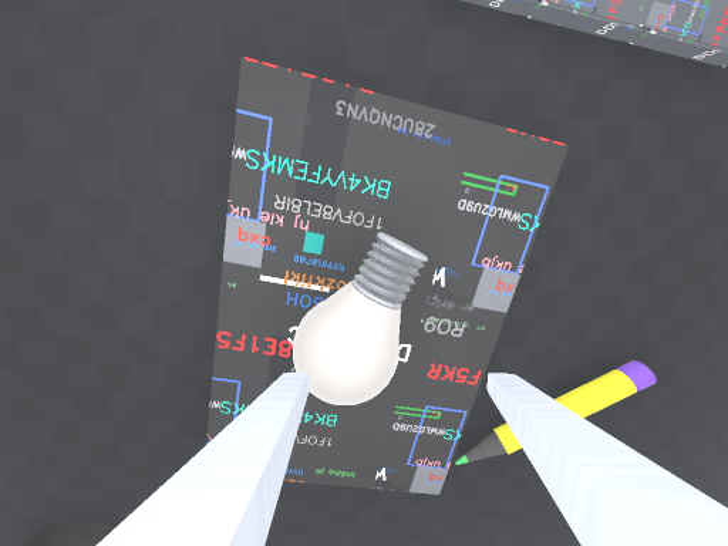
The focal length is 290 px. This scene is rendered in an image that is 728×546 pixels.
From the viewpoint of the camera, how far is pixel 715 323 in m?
0.208

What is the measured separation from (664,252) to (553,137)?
113mm

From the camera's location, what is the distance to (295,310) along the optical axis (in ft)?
0.523

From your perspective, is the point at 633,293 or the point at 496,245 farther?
the point at 633,293

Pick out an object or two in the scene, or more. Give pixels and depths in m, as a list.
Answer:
- marker (576, 401): 0.202 m
- bulb (359, 327): 0.118 m
- book (316, 239): 0.150 m

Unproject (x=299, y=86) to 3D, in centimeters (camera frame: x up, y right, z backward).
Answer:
(8.5, -2.9, -13.0)

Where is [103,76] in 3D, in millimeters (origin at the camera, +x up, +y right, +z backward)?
(97, -128, -141)

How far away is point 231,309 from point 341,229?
75 millimetres

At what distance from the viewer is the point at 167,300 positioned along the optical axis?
0.174m

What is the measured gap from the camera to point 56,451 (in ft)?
0.646

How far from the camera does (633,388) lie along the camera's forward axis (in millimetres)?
197

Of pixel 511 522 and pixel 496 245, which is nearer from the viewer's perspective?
pixel 496 245

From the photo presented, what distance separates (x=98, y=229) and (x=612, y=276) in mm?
315

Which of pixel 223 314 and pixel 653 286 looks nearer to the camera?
pixel 223 314

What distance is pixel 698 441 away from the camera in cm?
23.9

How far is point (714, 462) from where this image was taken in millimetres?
247

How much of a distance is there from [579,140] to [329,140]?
14.4cm

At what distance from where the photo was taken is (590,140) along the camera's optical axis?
166 mm
